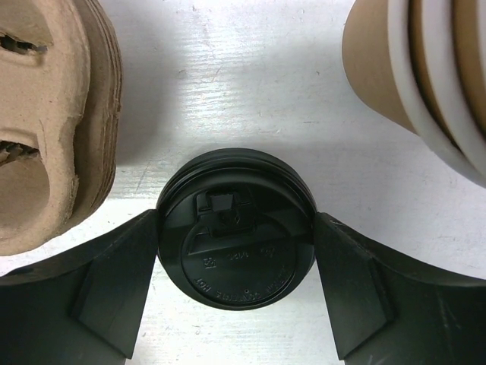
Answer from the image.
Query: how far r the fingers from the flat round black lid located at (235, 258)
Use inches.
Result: 0.8 in
